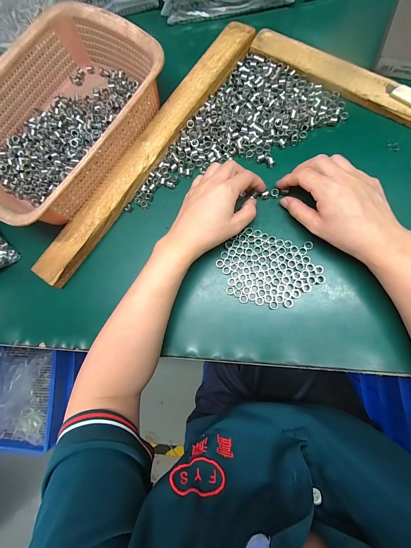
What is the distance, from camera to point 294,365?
0.277 m

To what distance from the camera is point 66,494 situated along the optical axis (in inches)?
7.12

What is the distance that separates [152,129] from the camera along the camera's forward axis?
1.091ft

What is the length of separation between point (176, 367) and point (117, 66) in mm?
1024

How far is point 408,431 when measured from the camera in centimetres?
52.5

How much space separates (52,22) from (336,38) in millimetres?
450

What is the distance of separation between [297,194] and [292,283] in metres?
0.116

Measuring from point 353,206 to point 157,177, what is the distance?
24.9 centimetres

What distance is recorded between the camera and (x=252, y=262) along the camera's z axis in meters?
0.300

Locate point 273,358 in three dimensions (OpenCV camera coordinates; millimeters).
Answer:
(81, 102, 283)

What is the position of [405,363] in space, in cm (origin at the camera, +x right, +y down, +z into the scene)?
(22.0, 9.9, 26.0)

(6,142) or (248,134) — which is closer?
(248,134)

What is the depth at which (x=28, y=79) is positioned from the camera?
0.350 metres

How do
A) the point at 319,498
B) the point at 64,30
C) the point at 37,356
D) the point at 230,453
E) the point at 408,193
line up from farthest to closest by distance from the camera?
the point at 37,356 → the point at 64,30 → the point at 408,193 → the point at 230,453 → the point at 319,498

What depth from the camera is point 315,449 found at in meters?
0.214

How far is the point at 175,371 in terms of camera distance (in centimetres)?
106.6

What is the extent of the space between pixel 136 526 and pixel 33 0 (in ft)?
2.366

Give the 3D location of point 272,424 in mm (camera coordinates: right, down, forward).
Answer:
(70, 157, 248)

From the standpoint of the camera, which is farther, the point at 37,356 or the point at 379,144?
the point at 37,356

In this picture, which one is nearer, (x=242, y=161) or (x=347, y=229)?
(x=347, y=229)

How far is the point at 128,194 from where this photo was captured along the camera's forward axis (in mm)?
332

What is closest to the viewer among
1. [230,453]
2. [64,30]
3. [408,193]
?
[230,453]

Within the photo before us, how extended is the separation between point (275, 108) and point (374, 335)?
315mm
